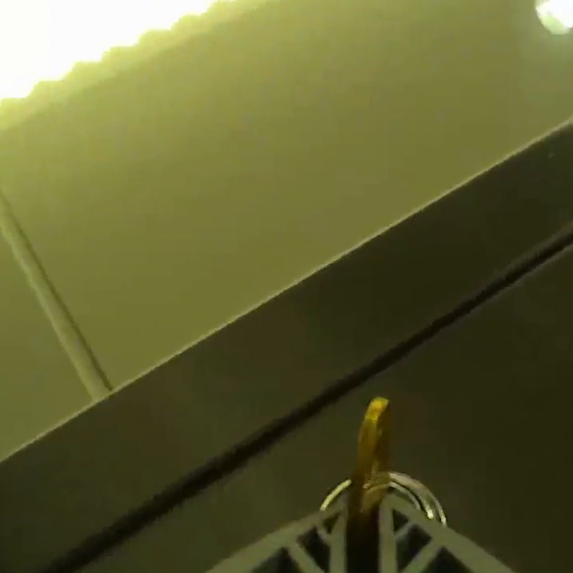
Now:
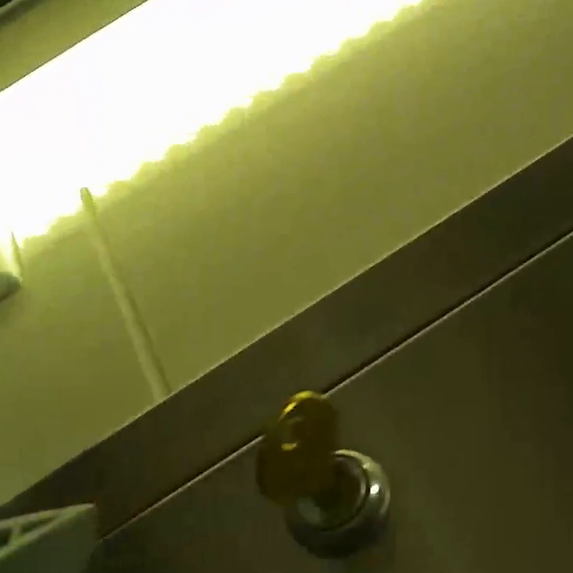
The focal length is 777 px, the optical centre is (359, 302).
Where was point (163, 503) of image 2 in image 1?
[131, 531]
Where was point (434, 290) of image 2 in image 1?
[453, 271]
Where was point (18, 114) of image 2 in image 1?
out of view
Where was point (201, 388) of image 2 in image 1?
[163, 379]
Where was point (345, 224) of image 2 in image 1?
[314, 187]
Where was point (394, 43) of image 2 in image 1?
out of view
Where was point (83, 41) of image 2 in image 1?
out of view
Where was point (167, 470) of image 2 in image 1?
[130, 487]
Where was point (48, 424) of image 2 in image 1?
out of view
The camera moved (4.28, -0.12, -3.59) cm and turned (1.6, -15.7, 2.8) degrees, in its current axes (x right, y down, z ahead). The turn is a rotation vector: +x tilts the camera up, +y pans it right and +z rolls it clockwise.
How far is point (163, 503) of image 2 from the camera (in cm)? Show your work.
Same point in image 1: (131, 531)
Lens distortion: small
Without the rotation = (131, 531) rotated by (-1.6, 15.7, -2.8) degrees = (361, 551)
Shift in x = 361 − 163 = 198 px
Pixels from centre = 361 − 359 = 2 px
Depth = (focal length × move right − pixels from centre × move ahead) / shift = (777 × 4.28 − 2 × (-3.59)) / 198 = (3325.56 − (-7.18)) / 198 = 3332.74 / 198 = 16.8 cm
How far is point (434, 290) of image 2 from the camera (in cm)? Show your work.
Same point in image 1: (453, 271)
Lens distortion: small
Without the rotation = (453, 271) rotated by (-1.6, 15.7, -2.8) degrees = (681, 281)
Shift in x = 681 − 434 = 247 px
Pixels from centre = 681 − 359 = 322 px
Depth = (focal length × move right − pixels from centre × move ahead) / shift = (777 × 4.28 − 322 × (-3.59)) / 247 = (3325.56 − (-1155.98)) / 247 = 4481.54 / 247 = 18.1 cm
